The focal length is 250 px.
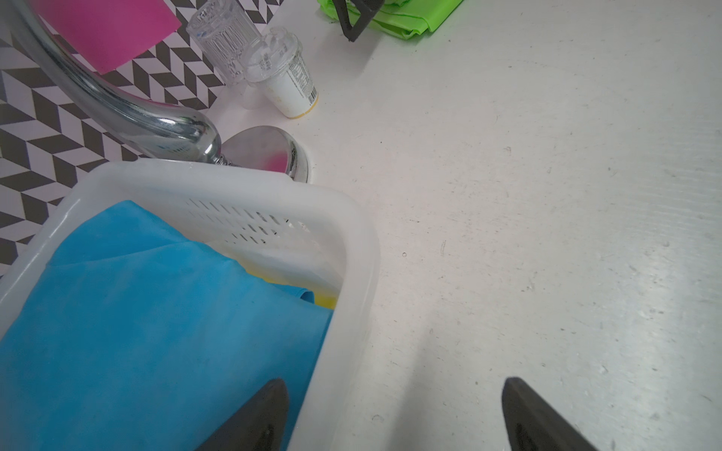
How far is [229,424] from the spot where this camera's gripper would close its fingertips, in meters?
0.048

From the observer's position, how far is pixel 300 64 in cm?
27.9

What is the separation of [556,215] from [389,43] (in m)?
0.274

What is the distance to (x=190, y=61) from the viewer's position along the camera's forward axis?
0.384m

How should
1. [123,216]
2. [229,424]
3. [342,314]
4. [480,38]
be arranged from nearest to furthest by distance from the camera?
1. [229,424]
2. [342,314]
3. [123,216]
4. [480,38]

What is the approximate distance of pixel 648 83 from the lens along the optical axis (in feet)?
0.648

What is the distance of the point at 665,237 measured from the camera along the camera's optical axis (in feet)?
0.519

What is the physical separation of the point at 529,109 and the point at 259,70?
0.273 meters

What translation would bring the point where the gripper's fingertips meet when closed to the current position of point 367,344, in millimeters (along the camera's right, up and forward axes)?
(-4, -28, 94)

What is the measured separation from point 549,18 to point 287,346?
36.1cm

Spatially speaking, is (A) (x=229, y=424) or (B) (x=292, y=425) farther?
(B) (x=292, y=425)

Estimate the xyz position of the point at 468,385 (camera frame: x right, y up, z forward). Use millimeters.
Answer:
(61, -90, 161)

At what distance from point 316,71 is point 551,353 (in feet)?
1.251

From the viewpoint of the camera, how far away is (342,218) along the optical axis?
12.3cm

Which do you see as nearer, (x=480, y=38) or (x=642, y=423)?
(x=642, y=423)

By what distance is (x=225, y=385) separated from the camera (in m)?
0.133

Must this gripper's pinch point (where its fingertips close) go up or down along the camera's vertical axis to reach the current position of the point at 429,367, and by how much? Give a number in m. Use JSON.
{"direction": "down", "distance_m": 0.034}

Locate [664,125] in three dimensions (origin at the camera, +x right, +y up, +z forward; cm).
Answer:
(21.1, 7.4, 18.2)

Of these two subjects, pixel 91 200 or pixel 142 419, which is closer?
pixel 142 419

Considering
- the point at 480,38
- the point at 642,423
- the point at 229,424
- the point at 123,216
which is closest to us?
the point at 229,424

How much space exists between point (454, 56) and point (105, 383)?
368mm

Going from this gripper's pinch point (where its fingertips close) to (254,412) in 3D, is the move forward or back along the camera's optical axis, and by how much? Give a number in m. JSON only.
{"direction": "back", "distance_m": 0.023}

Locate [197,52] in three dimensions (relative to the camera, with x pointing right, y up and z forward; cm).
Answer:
(-27.1, 26.1, 38.9)

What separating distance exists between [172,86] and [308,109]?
0.233m

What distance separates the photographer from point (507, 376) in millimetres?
157

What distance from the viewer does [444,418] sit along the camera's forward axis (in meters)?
0.158

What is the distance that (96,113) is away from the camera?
17.9 cm
